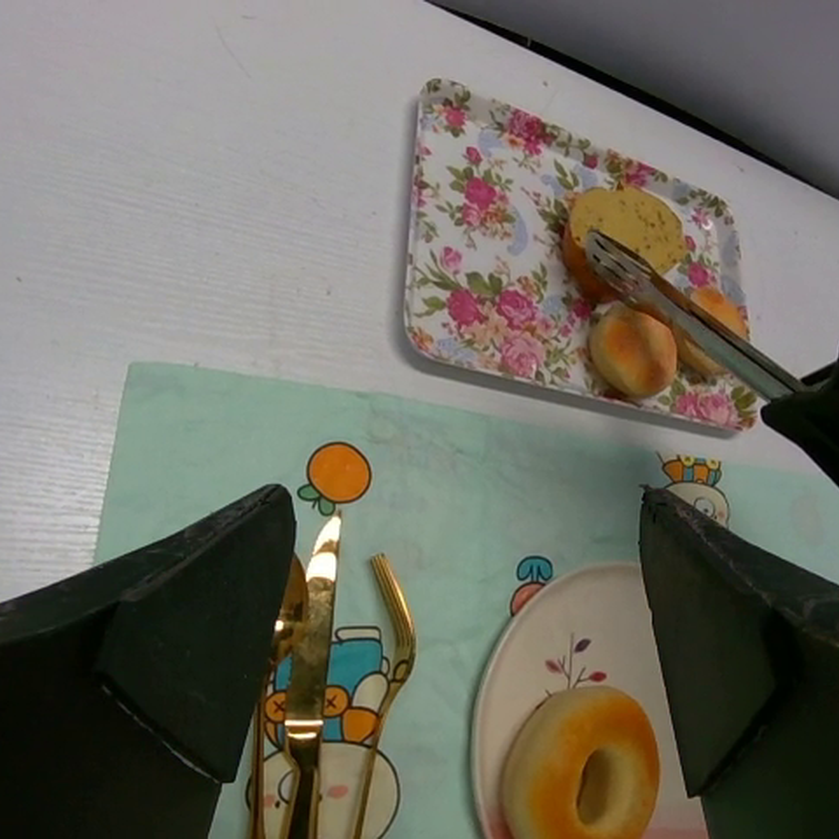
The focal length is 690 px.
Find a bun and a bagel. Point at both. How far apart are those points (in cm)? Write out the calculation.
Bun: at (631, 345), depth ≈ 45.8 cm
Bagel: at (581, 776), depth ≈ 35.8 cm
Gap in the image plane ≈ 24.2 cm
Depth gap = 45.8 − 35.8 = 10.0 cm
Straight-line distance = √(gap in the image plane² + depth gap²) = √(24.2² + 10.0²) = 26.2 cm
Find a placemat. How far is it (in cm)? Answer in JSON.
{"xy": [479, 506], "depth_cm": 40.8}
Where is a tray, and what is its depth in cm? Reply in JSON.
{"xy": [495, 306], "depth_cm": 45.5}
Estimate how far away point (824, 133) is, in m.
0.658
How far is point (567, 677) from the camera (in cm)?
39.9
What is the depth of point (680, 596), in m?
0.116
